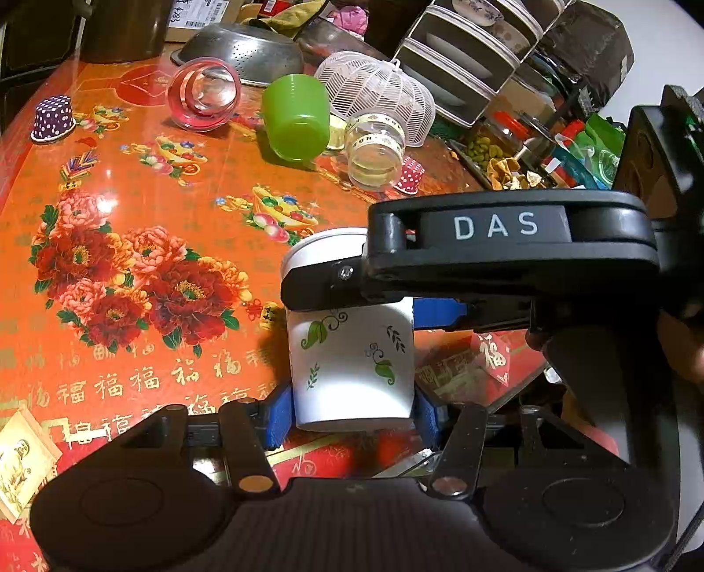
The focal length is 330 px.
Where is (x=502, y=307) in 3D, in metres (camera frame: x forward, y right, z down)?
(0.150, 0.075, -0.002)

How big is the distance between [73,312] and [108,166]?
0.445 feet

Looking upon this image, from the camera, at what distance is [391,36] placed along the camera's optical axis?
1035 millimetres

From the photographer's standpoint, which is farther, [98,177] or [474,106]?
[474,106]

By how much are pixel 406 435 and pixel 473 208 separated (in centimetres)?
15.0

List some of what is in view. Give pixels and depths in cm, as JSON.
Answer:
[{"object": "orange floral tablecloth", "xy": [145, 185], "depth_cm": 19.6}, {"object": "white paper cup", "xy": [352, 361], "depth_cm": 12.2}, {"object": "green cup", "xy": [297, 117], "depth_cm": 24.7}]

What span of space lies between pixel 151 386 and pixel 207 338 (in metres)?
0.041

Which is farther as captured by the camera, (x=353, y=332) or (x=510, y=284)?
(x=353, y=332)

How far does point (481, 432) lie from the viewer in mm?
80

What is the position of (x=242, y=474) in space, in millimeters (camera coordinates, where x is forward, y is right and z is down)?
(63, -24, 36)

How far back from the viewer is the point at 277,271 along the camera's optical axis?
21.0 centimetres

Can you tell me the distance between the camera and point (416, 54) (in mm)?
501

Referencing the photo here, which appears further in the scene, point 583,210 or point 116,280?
point 116,280

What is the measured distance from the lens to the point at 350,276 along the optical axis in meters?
0.105

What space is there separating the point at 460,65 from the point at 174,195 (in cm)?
61.9

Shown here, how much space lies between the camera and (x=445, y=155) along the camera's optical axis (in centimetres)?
55.4

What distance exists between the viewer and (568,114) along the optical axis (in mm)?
785

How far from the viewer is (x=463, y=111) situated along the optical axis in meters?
0.590
